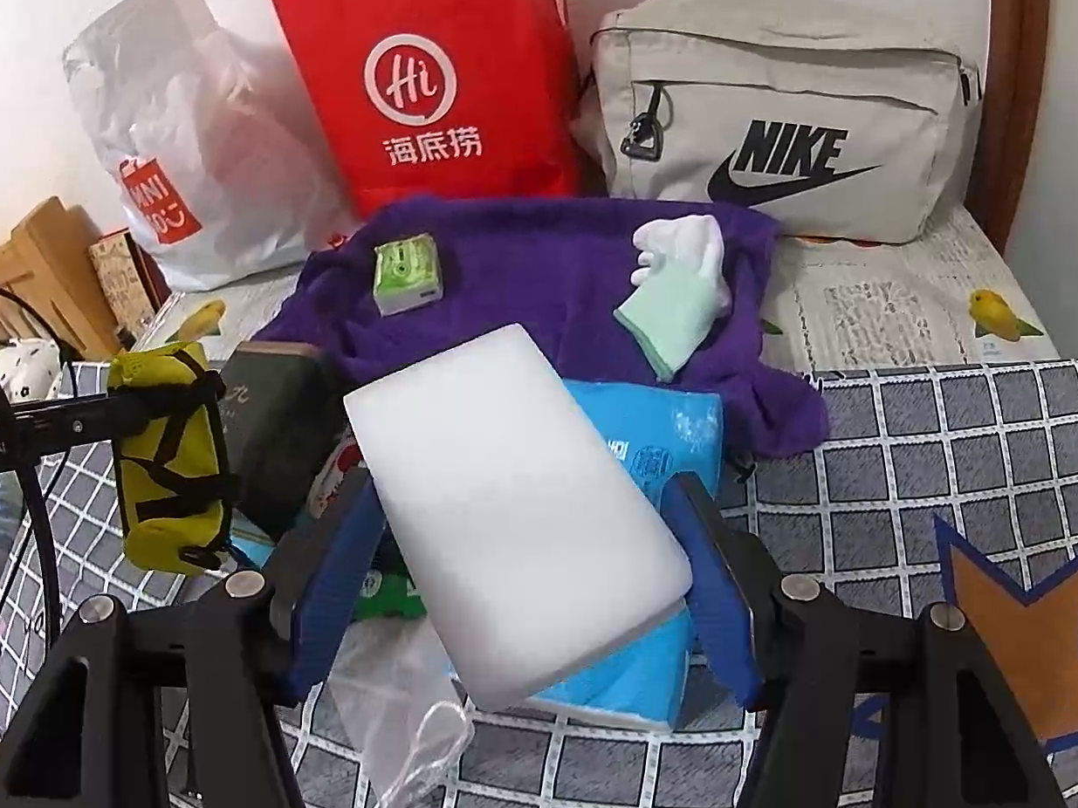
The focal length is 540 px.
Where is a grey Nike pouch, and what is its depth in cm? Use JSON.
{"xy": [824, 116], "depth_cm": 34.4}
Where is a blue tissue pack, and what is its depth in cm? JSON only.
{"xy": [659, 431], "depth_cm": 23.7}
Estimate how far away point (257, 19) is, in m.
0.504
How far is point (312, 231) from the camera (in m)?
0.516
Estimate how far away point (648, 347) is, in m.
0.336
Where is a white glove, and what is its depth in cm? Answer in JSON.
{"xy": [693, 242], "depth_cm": 32.5}
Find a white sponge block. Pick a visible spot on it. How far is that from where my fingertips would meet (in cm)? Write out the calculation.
Where the fingertips would meet: pixel (527, 489), depth ≈ 12.9 cm
White sponge block: pixel (538, 557), depth ≈ 9.8 cm
Ahead = object depth - fingertip depth = 9.8 - 12.9 = -3.1 cm
Right of the fingertips ≈ 0.2 cm
Down from the fingertips ≈ 0.5 cm
Straight-line distance = √(ahead² + right² + down²) = √((-3.1)² + 0.2² + 0.5²) = 3.1 cm
